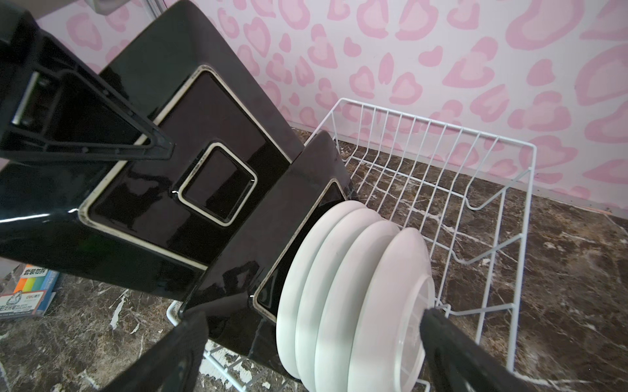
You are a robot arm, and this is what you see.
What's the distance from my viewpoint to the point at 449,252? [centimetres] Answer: roughly 36.4 centimetres
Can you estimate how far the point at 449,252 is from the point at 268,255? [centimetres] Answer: roughly 32.2 centimetres
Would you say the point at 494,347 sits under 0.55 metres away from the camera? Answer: yes
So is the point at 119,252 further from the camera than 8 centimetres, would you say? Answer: yes
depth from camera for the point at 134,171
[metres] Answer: roughly 0.158 metres
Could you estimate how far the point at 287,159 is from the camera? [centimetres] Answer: roughly 24.8 centimetres
